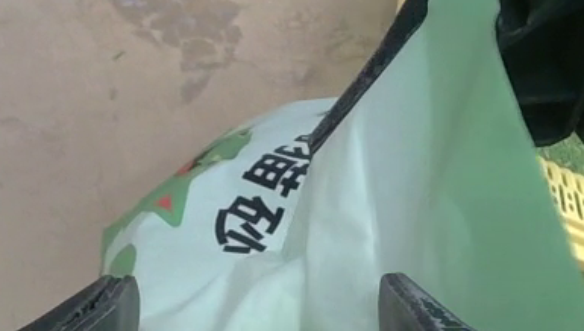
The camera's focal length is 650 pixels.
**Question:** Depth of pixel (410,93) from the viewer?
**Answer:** roughly 6.9in

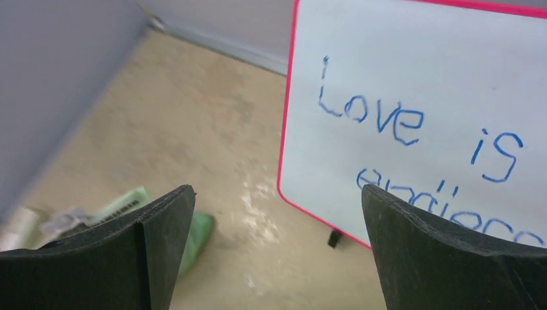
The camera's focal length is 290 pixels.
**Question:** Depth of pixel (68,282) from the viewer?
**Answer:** roughly 2.4in

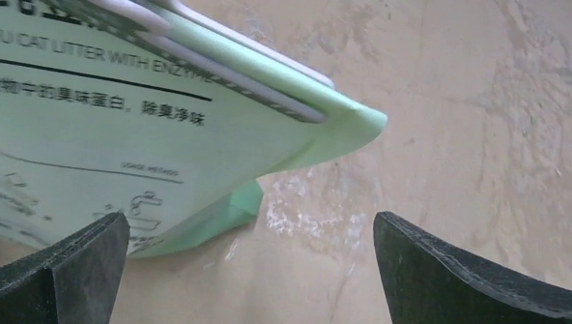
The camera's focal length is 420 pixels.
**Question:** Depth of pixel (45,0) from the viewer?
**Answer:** roughly 3.9in

